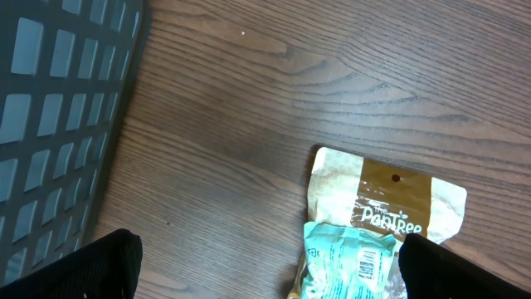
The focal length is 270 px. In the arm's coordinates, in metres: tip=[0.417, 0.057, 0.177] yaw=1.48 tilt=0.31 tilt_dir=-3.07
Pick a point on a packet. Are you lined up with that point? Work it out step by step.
Packet: pixel (349, 256)
Where the gripper would land: (275, 156)
Offset right in the picture: about 0.067 m
Offset up in the picture: about -0.078 m
Picture right, in the arm's axes = (cos(yaw), sin(yaw)) = (cos(1.48), sin(1.48)) = (0.091, 0.996)
Picture up, in the arm's axes = (-sin(yaw), cos(yaw)) = (-0.996, 0.091)
Move = offset right * picture right + offset up * picture up = 0.067 * (0.091, 0.996) + (-0.078) * (-0.996, 0.091) = (0.084, 0.060) m
Goal = tip + move = (0.417, 0.057) + (0.084, 0.060) = (0.501, 0.117) m
Distance to move = sqrt(0.084^2 + 0.060^2) = 0.103 m
Lined up (within 0.02 m)? 0.103 >= 0.02, so no
